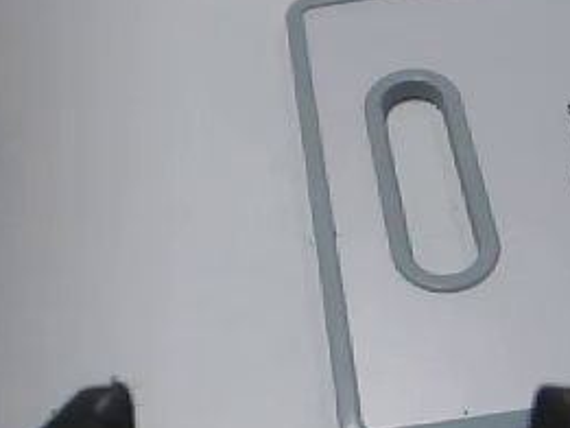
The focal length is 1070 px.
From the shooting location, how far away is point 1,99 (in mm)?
471

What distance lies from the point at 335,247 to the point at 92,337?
0.10m

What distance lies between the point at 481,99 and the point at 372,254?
8.8 cm

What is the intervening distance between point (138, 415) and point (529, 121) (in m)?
0.19

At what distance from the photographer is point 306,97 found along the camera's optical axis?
0.45 metres

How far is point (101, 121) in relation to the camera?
0.46 meters

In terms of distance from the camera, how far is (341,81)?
45.0 cm

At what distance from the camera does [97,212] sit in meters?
0.43

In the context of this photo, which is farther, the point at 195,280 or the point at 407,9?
the point at 407,9

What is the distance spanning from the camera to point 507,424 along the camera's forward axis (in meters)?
0.35

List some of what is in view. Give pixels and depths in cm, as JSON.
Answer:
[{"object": "board", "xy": [564, 324], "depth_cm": 36.9}]

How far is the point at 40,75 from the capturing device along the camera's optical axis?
18.77 inches

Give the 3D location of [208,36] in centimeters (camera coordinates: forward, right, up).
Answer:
(48.1, -3.4, 8.0)

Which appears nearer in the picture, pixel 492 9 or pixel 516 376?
pixel 516 376

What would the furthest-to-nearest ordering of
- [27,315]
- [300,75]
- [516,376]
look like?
1. [300,75]
2. [27,315]
3. [516,376]

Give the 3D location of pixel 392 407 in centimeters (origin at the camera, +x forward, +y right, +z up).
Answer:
(35.8, 3.6, -6.4)

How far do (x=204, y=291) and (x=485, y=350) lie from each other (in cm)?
10.6

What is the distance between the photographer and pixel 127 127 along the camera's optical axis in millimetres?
452
